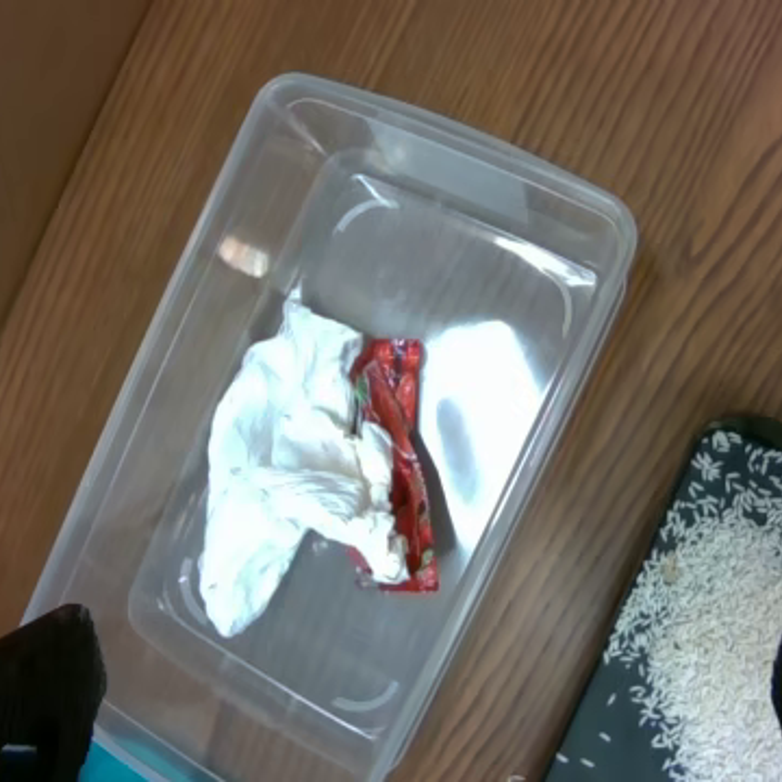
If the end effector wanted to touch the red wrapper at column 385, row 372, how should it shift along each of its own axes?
Left 2.9cm, down 8.2cm, forward 28.5cm

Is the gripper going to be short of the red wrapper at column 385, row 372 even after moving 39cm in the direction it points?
No

